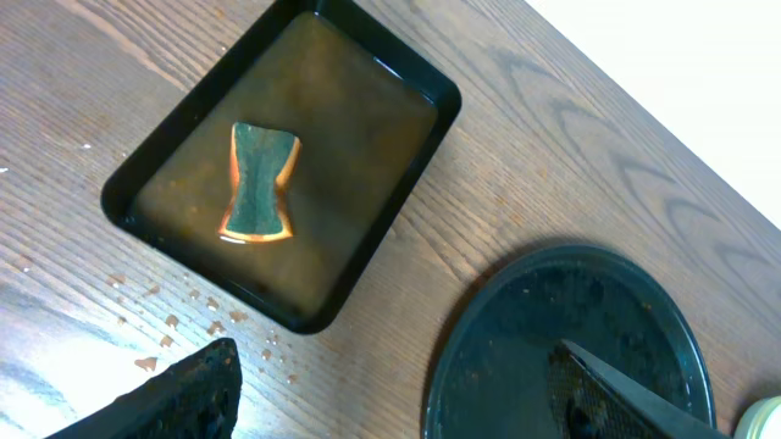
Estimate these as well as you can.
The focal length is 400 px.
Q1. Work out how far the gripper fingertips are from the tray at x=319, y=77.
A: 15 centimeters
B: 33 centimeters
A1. B

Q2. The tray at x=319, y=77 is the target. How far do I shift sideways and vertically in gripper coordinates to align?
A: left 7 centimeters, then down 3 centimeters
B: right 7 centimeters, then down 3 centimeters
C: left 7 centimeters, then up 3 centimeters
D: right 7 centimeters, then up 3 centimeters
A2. C

